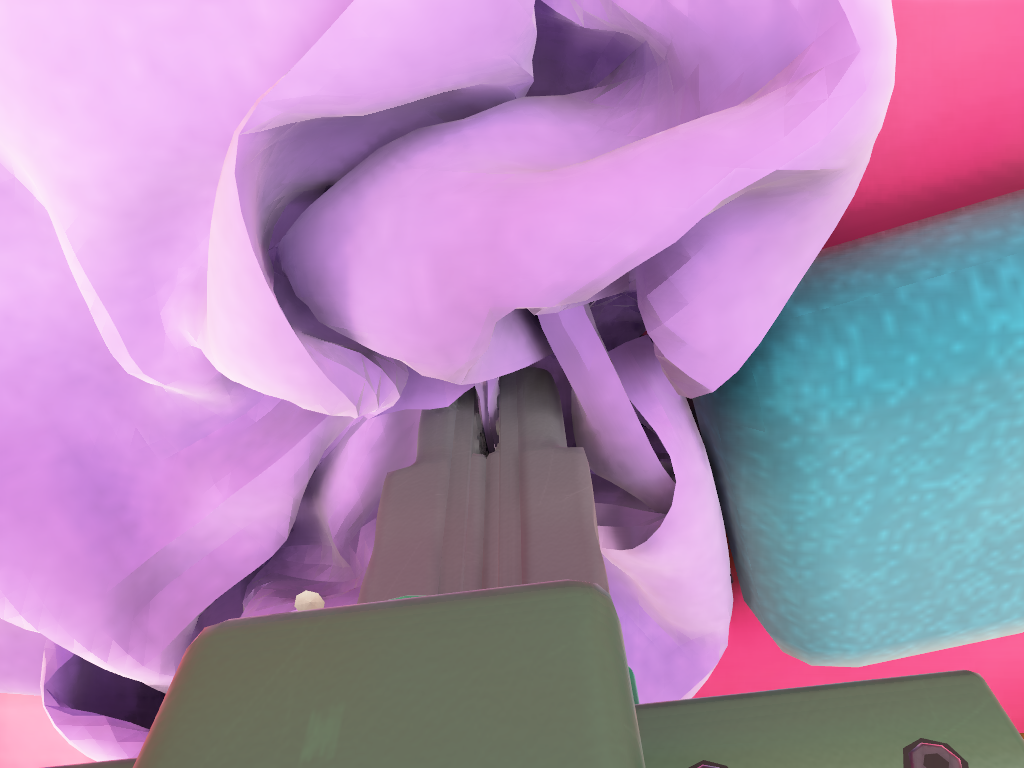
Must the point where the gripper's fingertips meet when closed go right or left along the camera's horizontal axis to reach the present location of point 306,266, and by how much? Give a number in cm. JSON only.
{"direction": "left", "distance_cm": 2.6}

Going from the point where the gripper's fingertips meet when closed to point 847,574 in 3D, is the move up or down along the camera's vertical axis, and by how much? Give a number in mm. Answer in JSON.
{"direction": "down", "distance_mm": 24}

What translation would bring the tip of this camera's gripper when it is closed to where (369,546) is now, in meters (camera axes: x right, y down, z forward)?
(-0.027, 0.025, 0.005)

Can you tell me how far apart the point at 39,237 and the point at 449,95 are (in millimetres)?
77

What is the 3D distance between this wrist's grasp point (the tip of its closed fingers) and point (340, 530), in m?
0.038

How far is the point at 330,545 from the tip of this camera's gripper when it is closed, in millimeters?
46

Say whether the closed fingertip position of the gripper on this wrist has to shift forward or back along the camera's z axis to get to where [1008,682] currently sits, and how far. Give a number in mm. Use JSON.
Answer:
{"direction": "forward", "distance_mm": 51}

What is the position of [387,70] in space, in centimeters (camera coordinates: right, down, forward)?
(-1.3, -3.4, 8.4)

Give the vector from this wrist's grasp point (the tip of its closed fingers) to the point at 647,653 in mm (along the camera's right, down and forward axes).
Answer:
(32, 50, 13)

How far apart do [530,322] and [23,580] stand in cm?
9.7

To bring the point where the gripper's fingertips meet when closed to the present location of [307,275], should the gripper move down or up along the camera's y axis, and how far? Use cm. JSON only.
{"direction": "up", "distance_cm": 2.5}

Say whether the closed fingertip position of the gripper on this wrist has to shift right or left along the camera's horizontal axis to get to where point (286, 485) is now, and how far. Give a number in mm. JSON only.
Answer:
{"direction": "left", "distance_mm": 40}

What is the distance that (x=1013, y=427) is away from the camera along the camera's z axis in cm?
11.8

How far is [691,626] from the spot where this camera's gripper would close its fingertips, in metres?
0.057

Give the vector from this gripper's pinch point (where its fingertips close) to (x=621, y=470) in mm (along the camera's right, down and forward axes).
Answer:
(21, 5, -25)

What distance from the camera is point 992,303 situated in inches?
4.38

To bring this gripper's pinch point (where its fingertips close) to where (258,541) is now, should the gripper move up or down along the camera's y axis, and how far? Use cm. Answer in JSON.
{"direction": "down", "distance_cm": 2.1}

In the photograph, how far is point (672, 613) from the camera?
0.157 meters

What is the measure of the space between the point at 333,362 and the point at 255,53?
0.041 meters

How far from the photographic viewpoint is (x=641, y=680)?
6.64 inches
